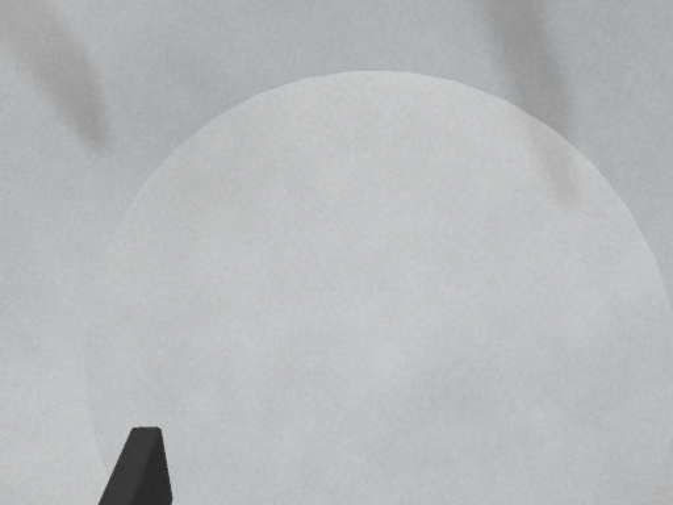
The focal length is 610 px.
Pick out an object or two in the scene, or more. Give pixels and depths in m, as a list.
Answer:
- plate [338, 249]: 0.138 m

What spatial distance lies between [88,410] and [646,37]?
0.486 feet

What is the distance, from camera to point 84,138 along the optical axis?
141mm

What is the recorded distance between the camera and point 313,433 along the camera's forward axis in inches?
5.46

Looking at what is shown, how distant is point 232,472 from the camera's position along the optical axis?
141 millimetres

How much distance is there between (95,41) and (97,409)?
8.5cm

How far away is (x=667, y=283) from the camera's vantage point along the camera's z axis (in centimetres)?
12.9

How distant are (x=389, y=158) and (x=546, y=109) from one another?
3.5cm

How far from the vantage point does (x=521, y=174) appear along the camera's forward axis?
133 mm

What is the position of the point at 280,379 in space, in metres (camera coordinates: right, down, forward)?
(-0.013, 0.029, 0.140)

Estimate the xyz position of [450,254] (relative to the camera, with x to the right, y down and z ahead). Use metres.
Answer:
(0.025, 0.000, 0.135)

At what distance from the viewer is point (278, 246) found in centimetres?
14.0

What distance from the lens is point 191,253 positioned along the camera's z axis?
0.469 feet

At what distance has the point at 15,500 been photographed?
0.14m

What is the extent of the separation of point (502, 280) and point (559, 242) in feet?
0.05
